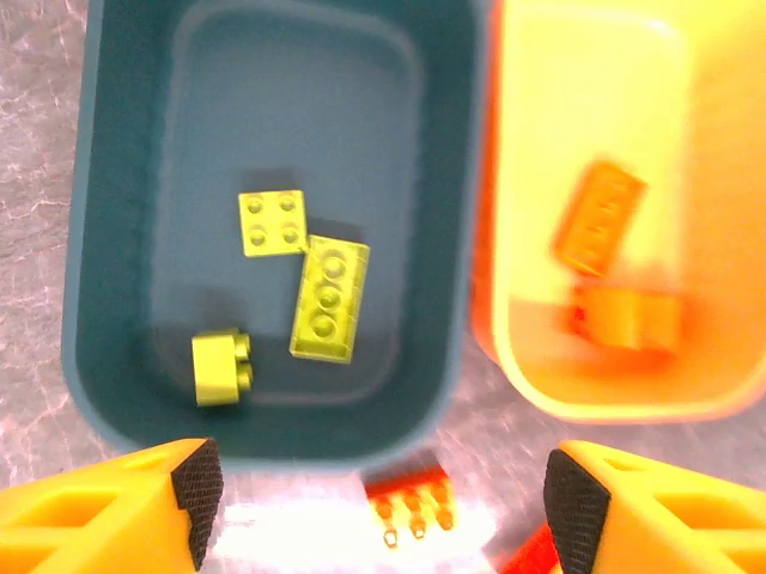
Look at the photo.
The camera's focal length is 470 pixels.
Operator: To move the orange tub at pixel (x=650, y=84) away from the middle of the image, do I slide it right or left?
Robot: Right
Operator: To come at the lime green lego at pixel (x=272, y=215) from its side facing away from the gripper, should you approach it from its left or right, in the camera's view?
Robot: Left
